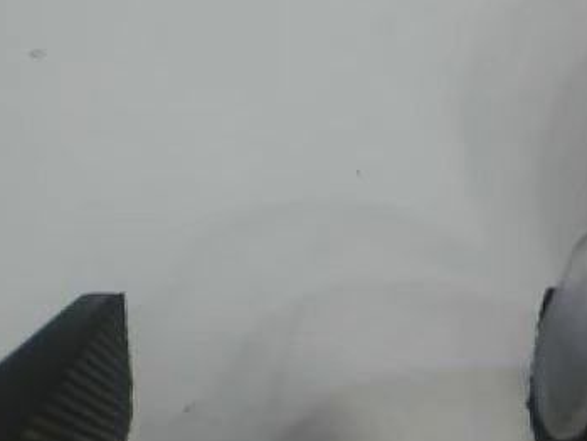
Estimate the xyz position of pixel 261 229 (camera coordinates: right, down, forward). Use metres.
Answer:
(-0.008, 0.002, 0.209)

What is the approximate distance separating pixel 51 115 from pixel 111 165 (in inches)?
0.98

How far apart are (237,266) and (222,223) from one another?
1.4 cm

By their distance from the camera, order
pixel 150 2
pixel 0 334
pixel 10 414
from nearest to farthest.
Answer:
pixel 10 414 → pixel 0 334 → pixel 150 2

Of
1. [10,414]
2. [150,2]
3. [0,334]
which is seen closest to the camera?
[10,414]

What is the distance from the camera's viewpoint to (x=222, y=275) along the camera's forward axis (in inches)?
7.89

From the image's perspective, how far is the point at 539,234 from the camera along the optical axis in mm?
211

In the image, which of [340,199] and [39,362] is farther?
[340,199]

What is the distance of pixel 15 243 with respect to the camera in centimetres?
20.4

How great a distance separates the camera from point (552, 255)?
20.6cm

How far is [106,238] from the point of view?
0.206 metres

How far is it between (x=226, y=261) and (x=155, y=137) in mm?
44

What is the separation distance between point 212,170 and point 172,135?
16mm

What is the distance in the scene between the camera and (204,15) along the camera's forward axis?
26.0 cm

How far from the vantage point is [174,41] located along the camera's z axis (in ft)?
0.827

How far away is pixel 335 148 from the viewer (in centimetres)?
22.7

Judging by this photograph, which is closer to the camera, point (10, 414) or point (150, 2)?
point (10, 414)

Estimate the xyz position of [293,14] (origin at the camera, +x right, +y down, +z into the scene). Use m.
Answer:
(0.000, -0.063, 0.263)

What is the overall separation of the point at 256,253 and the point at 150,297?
0.085 ft

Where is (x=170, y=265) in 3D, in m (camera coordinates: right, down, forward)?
(-0.028, 0.010, 0.202)

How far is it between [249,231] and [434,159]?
54 mm

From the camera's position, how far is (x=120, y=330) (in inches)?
4.64

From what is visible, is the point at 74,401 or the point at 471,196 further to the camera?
the point at 471,196
